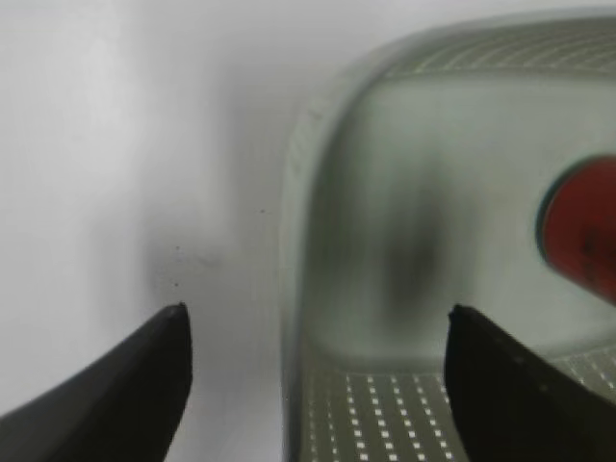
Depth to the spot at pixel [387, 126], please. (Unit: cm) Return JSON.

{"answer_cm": 17.3}

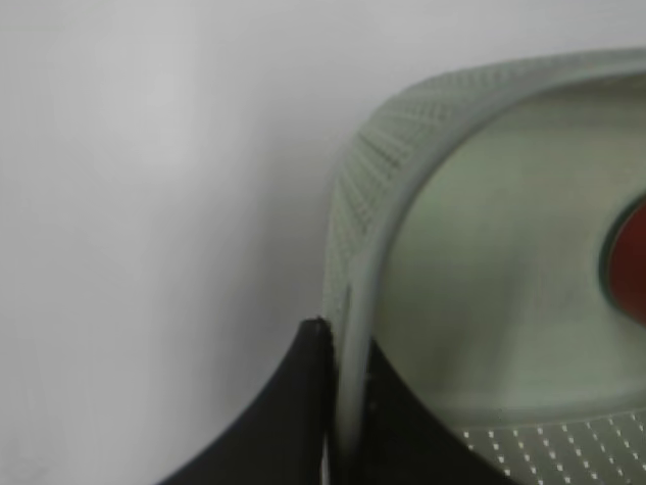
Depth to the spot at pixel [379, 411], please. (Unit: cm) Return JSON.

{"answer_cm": 8.0}

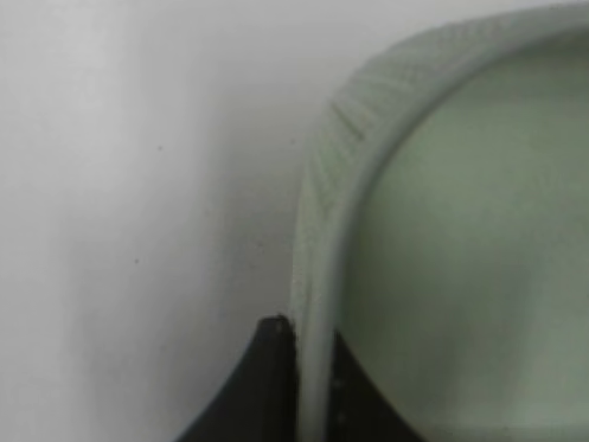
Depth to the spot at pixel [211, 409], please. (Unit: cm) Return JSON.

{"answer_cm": 8.5}

